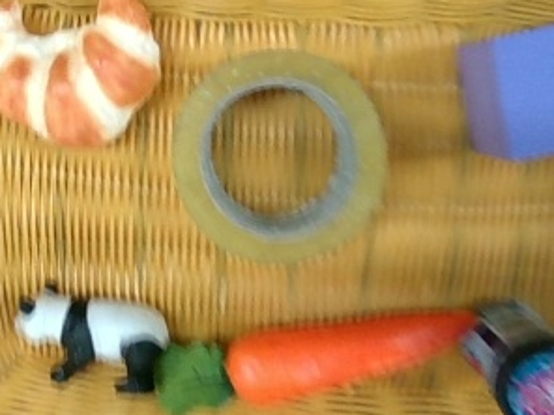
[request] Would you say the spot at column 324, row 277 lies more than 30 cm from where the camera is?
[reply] Yes
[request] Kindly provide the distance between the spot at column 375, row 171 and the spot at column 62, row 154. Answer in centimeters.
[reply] 18.1 cm
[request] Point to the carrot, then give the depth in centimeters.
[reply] column 337, row 356, 41.8 cm
